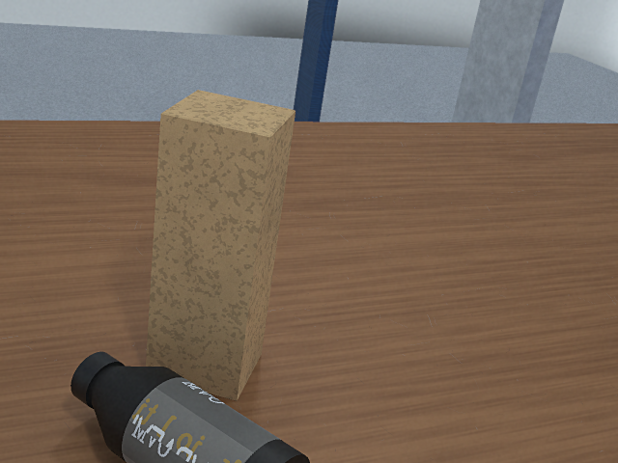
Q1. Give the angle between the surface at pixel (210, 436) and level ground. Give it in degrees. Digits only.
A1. 23

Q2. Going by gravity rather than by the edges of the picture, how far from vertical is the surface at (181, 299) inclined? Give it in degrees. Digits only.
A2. 0

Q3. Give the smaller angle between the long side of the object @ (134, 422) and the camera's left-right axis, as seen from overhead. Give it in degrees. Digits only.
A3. 36

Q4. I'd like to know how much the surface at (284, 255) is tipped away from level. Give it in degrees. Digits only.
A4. 0

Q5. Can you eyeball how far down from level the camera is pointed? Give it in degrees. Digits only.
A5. 26

